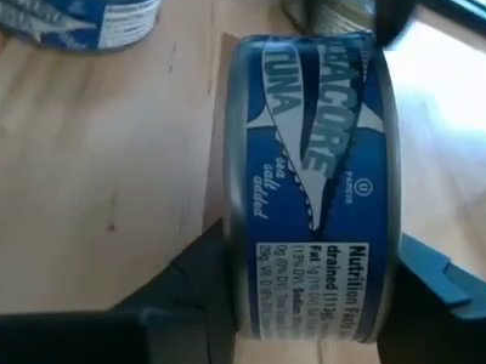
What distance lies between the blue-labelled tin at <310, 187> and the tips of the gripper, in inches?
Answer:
About 1.5 inches.
